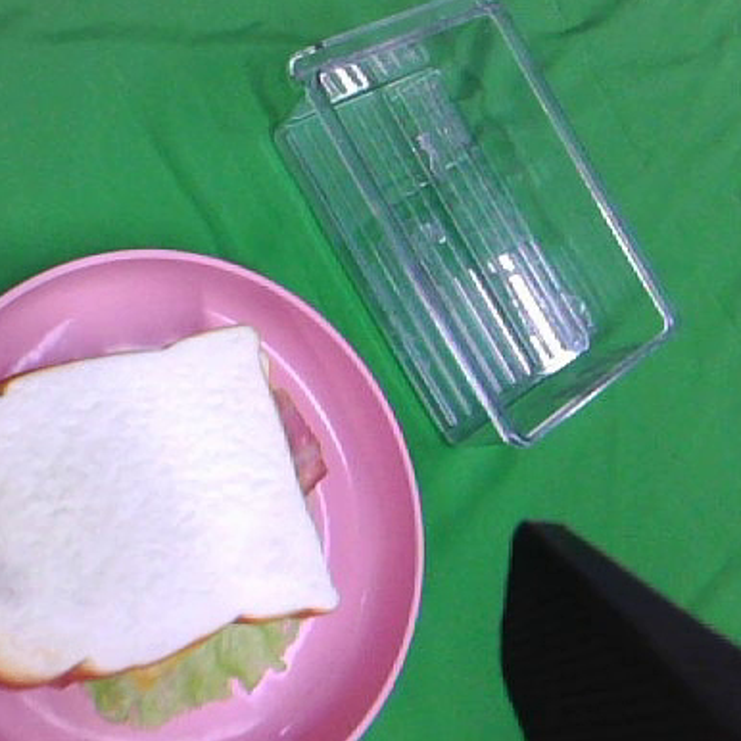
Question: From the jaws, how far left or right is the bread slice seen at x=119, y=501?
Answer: The arm's lateral step to align the jaws with the bread slice seen at x=119, y=501 is 35 mm to the left.

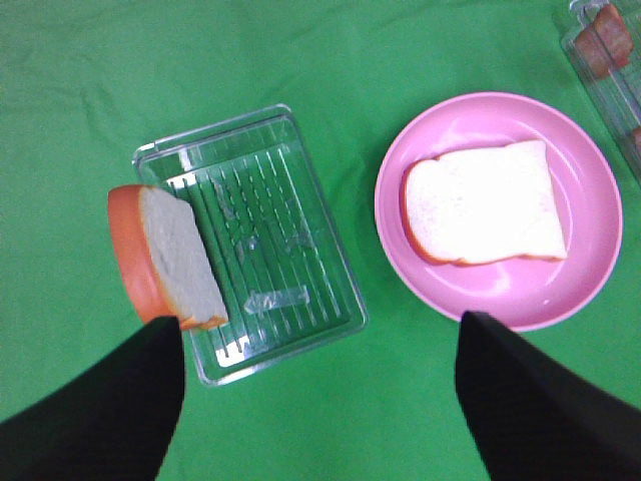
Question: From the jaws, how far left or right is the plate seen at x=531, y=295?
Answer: The arm's lateral step to align the jaws with the plate seen at x=531, y=295 is 187 mm to the right.

